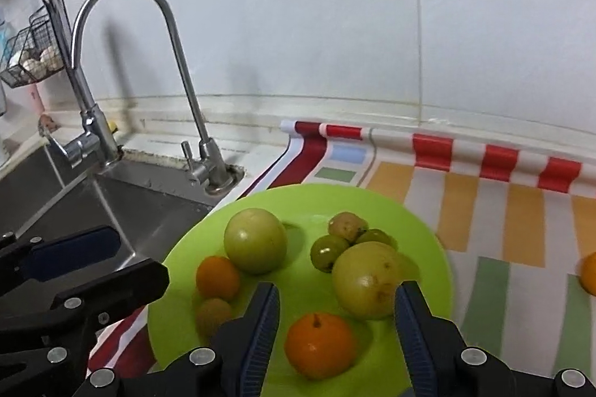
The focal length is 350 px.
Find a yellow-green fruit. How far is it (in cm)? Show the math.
Pixel: (254, 235)
Edges: (255, 208), (255, 274)
Size in pixels = 274 − 208 = 66 px
True size ≈ 4.9 cm
Distance from the camera = focal length × true size ÷ size in pixels = 350 × 4.9 ÷ 66 = 26.0 cm
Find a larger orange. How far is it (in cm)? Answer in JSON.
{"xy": [320, 345], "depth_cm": 17.5}
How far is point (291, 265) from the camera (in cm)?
26.4
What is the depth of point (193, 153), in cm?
45.0
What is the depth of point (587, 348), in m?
0.175
